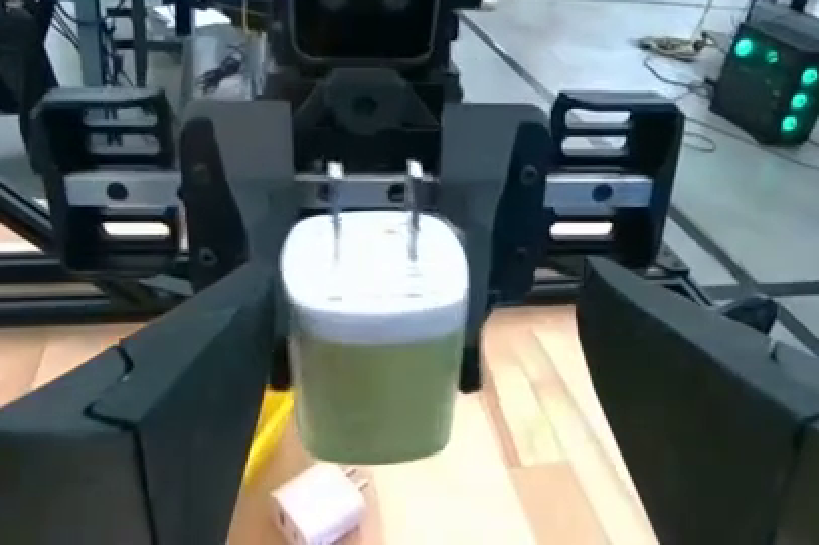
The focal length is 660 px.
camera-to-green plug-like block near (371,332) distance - 9.7 cm
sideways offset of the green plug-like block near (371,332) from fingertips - 1.1 cm to the left
